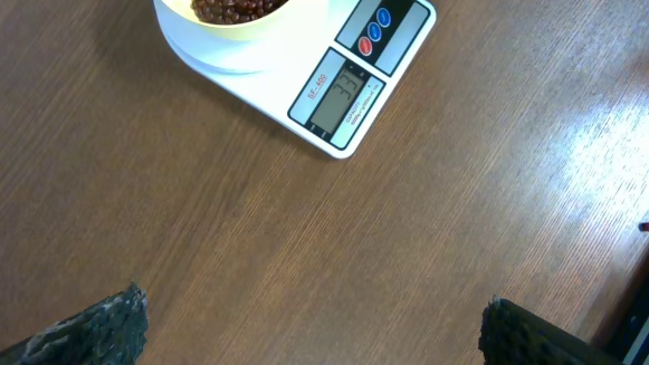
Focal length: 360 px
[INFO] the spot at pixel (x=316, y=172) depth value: 309 millimeters
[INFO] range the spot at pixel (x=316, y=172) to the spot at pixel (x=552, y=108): 209 millimeters
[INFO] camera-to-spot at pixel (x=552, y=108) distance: 311 millimeters
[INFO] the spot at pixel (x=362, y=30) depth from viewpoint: 299 millimeters
